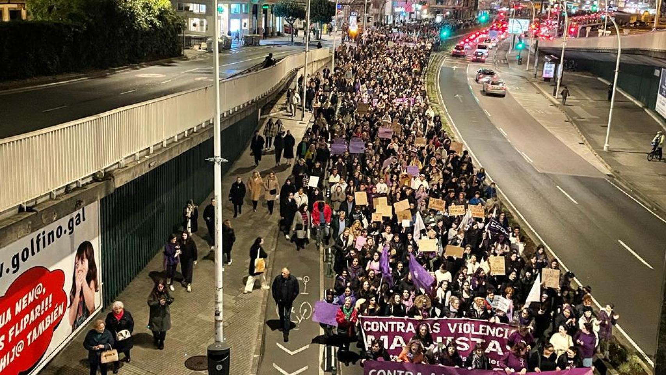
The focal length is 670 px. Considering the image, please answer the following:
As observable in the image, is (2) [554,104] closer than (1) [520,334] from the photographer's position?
No

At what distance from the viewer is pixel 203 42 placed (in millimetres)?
61875

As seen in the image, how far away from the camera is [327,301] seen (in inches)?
512

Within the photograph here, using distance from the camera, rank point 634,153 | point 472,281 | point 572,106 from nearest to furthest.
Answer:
point 472,281 → point 634,153 → point 572,106

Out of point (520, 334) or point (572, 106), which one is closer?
point (520, 334)

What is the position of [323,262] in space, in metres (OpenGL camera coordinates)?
(-0.27, -2.00, -17.95)

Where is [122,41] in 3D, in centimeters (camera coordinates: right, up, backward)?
(-1249, 868, -4003)

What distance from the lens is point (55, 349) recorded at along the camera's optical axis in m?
12.0

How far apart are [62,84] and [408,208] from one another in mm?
19049

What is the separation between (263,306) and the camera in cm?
1509

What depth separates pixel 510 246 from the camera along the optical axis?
16.2 meters

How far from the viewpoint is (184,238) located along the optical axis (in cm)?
1487

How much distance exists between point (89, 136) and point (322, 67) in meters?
44.6

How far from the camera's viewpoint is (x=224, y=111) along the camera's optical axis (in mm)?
21688

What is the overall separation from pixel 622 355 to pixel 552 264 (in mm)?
2182

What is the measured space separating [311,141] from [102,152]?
1226 centimetres

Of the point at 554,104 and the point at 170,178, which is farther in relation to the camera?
the point at 554,104

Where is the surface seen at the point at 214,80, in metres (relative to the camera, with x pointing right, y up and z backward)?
(-2.08, 1.88, -11.85)

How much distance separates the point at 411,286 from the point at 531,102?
40.0 metres

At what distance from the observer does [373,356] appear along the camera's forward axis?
1189cm

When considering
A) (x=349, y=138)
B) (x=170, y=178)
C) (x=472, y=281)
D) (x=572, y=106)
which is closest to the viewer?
(x=472, y=281)

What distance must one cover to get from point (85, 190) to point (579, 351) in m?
9.06

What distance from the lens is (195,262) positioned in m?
17.1
